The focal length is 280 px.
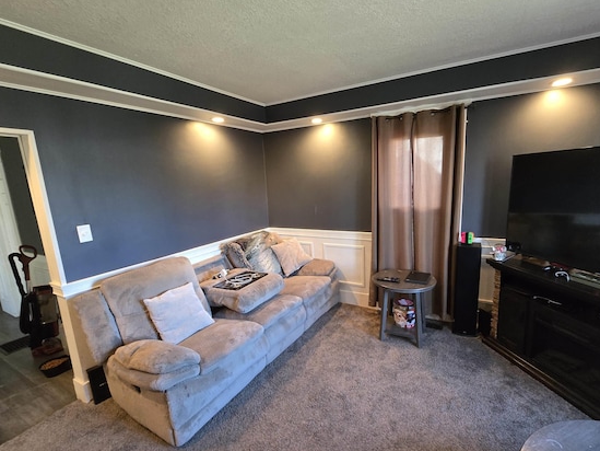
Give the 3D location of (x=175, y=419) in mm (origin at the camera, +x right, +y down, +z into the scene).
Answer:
(-743, 1171, 1684)

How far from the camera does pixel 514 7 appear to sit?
5.38 ft

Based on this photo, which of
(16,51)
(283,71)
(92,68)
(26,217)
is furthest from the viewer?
(26,217)

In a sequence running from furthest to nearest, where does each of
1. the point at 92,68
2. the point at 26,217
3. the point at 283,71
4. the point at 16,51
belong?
the point at 26,217, the point at 283,71, the point at 92,68, the point at 16,51

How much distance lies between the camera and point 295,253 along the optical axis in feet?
11.6

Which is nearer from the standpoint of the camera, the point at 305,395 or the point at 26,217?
the point at 305,395

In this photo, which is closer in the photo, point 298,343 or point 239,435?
point 239,435

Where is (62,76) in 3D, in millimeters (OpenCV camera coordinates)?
(-1521, -958, 1904)

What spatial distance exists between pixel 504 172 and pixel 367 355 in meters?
2.21

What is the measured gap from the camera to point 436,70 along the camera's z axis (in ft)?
8.33

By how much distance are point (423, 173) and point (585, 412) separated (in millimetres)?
2226

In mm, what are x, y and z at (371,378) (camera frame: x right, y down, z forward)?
(593, 1262, 2228)

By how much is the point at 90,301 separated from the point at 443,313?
3.22 m

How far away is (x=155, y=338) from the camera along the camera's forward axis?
2.14 m

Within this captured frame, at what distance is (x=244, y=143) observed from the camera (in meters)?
3.66

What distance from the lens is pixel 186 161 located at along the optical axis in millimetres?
2972

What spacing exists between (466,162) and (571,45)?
3.58 ft

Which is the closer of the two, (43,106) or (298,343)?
(43,106)

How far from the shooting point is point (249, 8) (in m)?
1.63

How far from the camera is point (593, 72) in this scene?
2004mm

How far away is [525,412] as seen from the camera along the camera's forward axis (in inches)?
69.9

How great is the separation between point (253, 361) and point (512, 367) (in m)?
2.17

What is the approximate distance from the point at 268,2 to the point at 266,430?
2594mm
